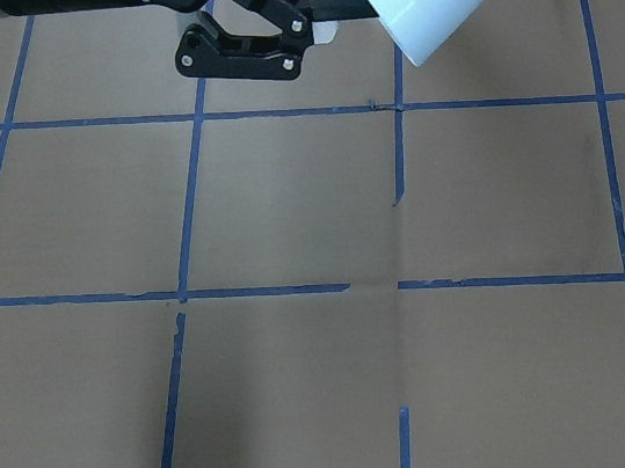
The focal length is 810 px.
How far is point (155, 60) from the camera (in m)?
1.03
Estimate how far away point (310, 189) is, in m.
0.94
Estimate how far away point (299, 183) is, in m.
0.94
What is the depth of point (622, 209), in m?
0.91
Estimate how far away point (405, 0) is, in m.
0.37
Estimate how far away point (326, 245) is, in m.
0.91
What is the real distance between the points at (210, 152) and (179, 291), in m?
0.18
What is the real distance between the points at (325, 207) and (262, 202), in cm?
7.4
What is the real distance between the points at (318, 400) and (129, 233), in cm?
30.5
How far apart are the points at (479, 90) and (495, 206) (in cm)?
16.4
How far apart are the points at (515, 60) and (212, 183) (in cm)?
39.9
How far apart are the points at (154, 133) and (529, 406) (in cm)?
55.3
